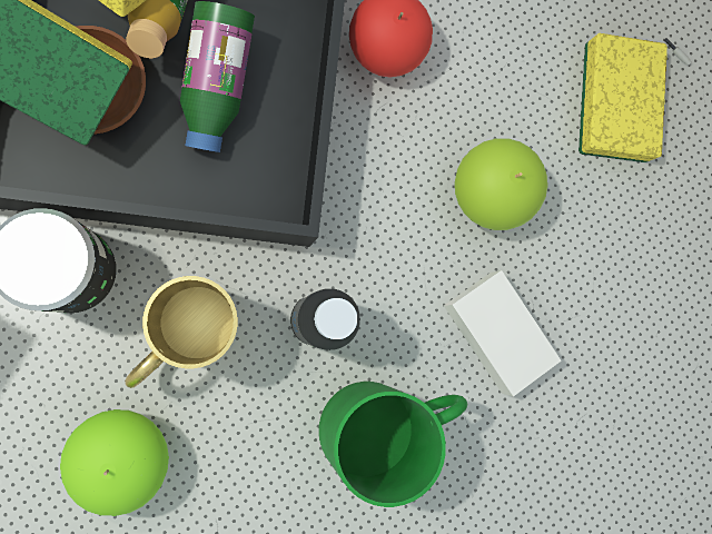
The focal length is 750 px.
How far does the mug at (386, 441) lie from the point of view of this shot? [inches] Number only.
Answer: 26.4
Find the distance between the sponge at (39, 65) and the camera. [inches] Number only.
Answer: 22.1
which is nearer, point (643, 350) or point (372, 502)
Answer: point (372, 502)
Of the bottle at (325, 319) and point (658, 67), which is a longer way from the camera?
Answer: point (658, 67)
